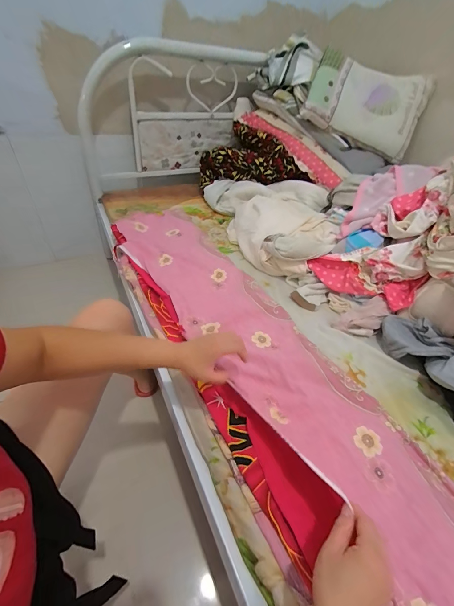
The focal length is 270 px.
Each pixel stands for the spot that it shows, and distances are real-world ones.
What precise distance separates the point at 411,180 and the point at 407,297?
41.7 centimetres

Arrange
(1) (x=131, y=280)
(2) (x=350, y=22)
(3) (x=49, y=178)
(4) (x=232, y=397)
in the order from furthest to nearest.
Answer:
(3) (x=49, y=178) → (2) (x=350, y=22) → (1) (x=131, y=280) → (4) (x=232, y=397)

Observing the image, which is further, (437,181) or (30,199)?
(30,199)

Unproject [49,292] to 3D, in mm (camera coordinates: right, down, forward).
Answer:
(-1053, -62, 1595)

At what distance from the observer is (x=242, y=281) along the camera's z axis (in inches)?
33.48

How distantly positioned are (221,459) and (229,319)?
0.338 metres

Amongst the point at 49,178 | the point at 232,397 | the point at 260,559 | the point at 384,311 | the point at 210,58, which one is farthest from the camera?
the point at 49,178

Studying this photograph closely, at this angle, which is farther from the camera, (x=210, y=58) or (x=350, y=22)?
(x=210, y=58)

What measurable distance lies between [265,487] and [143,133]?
1.453 m

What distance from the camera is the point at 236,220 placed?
44.57 inches

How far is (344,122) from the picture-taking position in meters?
1.075

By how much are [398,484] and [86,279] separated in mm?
1728

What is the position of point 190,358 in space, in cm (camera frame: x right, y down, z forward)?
(-6.4, 9.7, 47.3)

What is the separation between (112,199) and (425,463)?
149.7cm

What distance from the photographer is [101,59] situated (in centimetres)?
99.9

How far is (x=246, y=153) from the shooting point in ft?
4.207

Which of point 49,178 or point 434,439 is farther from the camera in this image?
point 49,178

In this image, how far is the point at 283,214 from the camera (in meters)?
0.977

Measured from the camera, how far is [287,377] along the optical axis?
1.991 feet

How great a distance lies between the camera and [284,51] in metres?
1.110

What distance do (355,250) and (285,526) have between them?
0.734m

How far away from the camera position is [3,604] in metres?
0.230

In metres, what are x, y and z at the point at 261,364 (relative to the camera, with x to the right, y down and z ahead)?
(0.080, 0.143, 0.629)
